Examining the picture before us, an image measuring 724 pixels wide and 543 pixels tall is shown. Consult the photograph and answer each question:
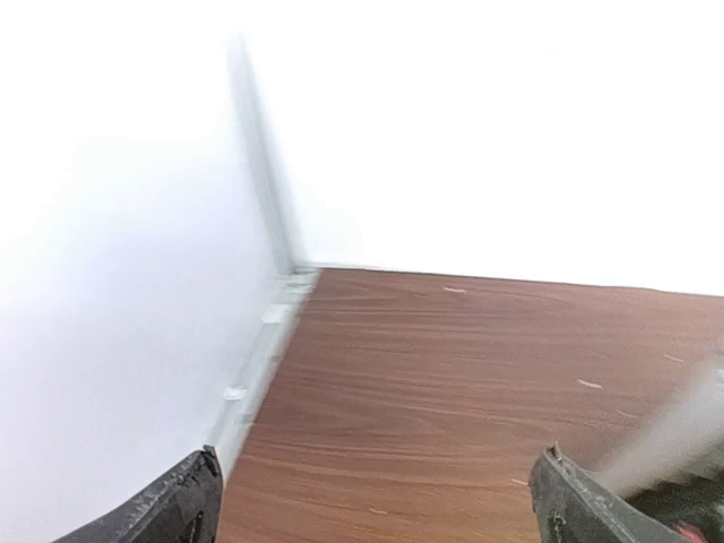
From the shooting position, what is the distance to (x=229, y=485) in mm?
307

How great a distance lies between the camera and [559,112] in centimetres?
37.0

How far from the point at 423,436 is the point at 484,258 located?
0.27 m

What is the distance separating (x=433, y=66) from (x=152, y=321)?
39.1 centimetres

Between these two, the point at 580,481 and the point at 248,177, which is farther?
the point at 248,177

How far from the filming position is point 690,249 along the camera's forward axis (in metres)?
0.41

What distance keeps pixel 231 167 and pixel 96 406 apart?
29.5 cm

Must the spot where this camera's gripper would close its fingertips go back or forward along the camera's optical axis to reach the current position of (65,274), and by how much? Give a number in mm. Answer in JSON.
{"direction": "forward", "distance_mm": 114}

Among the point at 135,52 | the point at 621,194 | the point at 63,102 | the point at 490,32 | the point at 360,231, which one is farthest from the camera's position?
the point at 360,231

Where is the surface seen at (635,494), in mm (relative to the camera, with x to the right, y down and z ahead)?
(208, 168, 219)

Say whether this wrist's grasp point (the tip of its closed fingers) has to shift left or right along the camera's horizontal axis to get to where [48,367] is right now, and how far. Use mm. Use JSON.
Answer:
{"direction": "left", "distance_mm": 225}

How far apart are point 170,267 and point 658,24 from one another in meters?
0.58

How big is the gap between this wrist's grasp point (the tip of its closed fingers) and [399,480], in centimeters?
24.9

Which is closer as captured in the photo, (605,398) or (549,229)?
(605,398)

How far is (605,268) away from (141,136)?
1.887ft

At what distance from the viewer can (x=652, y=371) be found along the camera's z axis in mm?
359

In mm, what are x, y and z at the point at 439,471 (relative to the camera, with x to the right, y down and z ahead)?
(60, 170, 311)

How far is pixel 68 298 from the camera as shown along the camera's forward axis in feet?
0.69

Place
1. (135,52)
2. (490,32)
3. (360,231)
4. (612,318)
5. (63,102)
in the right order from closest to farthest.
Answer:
(63,102)
(135,52)
(490,32)
(612,318)
(360,231)

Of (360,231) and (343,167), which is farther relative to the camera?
(360,231)

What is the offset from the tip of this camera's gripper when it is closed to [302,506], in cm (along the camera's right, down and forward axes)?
(-6.3, 14.5, 19.9)

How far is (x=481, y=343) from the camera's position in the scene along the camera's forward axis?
1.398ft

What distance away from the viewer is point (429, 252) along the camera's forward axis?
1.736 feet

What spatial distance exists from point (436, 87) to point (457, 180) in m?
0.12

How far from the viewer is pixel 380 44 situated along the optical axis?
371 mm

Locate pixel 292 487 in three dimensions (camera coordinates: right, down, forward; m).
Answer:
(-0.073, 0.186, 0.307)

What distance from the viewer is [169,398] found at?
31.6 centimetres
